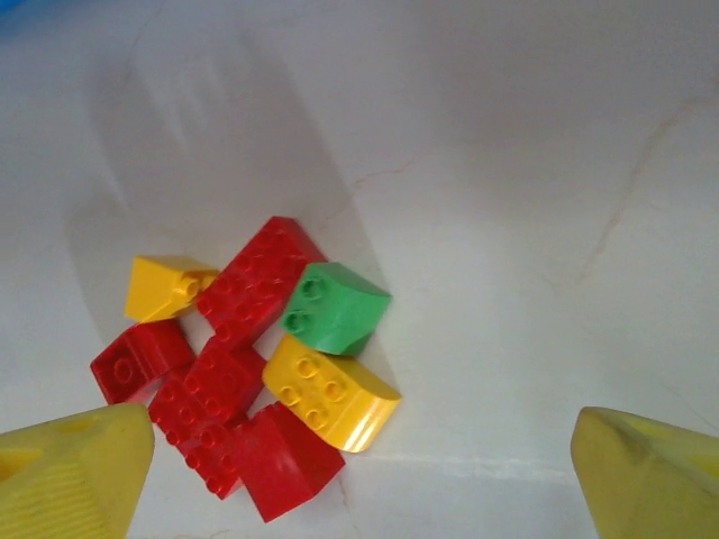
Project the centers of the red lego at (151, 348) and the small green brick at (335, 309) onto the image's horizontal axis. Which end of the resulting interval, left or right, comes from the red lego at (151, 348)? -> Left
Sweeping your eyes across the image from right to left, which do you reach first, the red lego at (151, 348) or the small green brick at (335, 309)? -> The small green brick
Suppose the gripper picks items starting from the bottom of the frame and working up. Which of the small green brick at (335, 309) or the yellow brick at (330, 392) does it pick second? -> The small green brick
